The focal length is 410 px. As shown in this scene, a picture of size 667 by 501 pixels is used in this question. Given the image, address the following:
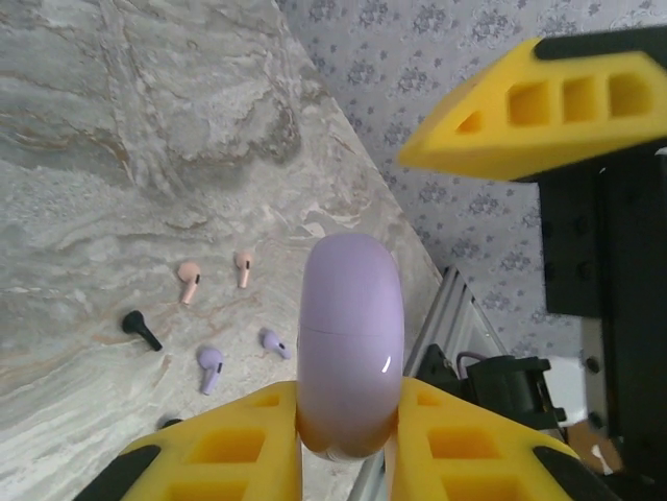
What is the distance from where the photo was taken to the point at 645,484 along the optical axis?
10.3cm

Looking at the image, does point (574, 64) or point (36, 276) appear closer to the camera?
point (574, 64)

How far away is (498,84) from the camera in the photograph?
0.09m

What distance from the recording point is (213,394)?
302mm

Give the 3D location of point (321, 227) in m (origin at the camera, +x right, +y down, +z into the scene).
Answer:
(-0.012, -0.028, 0.481)

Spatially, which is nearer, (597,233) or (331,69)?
(597,233)

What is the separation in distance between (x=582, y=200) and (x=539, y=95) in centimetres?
3.6

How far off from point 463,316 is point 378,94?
0.38 m

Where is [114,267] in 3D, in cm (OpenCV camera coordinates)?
(-15.0, 1.2, 28.0)

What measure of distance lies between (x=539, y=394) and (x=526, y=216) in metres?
0.33

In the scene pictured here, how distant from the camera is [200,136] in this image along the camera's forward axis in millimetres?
387

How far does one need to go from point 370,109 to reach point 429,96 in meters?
0.10

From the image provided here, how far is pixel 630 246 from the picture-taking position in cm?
10.6

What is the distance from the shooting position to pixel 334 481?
357mm

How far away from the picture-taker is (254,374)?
1.100ft

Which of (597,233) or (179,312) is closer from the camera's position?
(597,233)

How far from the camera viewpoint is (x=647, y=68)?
0.09 m

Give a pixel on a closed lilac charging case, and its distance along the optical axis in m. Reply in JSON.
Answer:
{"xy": [349, 344], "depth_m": 0.066}
